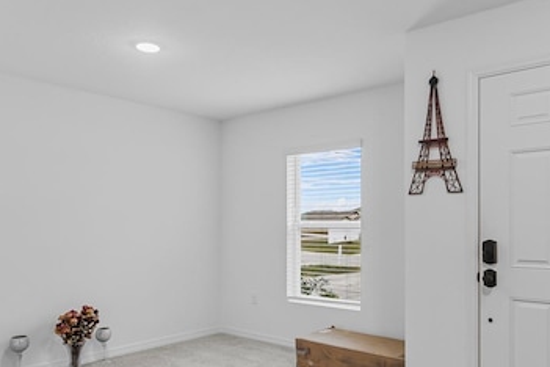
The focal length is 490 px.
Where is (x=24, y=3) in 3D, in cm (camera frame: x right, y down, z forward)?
(-134, -95, 284)

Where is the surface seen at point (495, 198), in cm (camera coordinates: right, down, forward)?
(123, 9, 262)

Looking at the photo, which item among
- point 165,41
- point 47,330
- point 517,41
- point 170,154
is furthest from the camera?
point 170,154

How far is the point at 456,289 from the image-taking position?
270 cm

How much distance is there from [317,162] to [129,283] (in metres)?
2.16

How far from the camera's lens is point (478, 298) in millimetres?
2622

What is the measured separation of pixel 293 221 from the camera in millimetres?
4967

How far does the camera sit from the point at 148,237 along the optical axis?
4924 millimetres

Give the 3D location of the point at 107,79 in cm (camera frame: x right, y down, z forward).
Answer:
(-135, -83, 419)

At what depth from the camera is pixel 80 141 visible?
4.51 m

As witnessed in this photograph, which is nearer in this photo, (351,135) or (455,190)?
(455,190)

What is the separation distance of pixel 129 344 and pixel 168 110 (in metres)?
2.36

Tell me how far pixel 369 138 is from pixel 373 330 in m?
1.70

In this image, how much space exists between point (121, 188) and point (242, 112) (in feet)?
4.80

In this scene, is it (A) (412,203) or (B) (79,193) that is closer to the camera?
(A) (412,203)

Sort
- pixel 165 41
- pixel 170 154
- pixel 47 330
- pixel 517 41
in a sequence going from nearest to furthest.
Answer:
pixel 517 41 → pixel 165 41 → pixel 47 330 → pixel 170 154

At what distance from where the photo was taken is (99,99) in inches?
184

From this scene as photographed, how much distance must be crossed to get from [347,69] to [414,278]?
5.79 feet

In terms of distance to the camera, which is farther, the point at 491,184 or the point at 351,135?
the point at 351,135

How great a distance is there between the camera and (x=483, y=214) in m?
2.66

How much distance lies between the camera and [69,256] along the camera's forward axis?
4.35 metres

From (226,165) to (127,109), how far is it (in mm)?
1239

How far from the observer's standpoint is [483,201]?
2.66 metres
